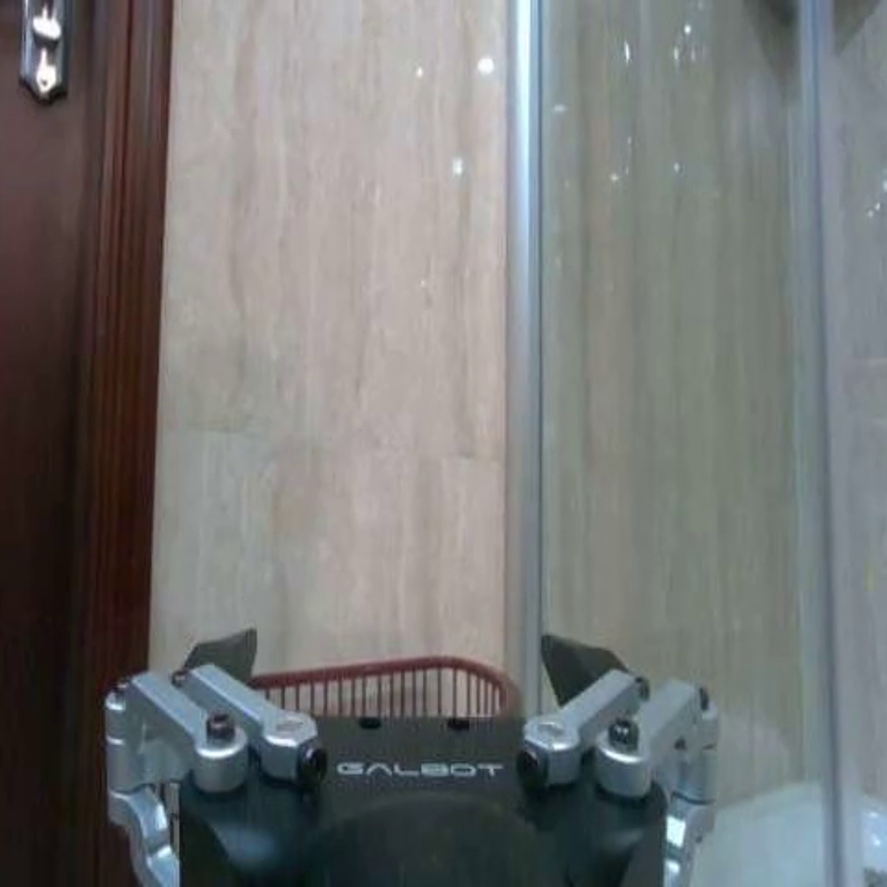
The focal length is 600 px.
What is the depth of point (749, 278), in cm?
62.5
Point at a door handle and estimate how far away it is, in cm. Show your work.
Pixel: (56, 41)
Endpoints: (21, 50), (67, 52)
Size in pixels = √((67 − 21)² + (52 − 50)²) = 46 px
Physical size ≈ 4.9 cm
Depth = focal length × physical size / size in pixels = 600 × 4.9 / 46 = 63.9 cm
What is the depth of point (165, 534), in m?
0.624
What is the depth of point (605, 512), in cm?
76.2
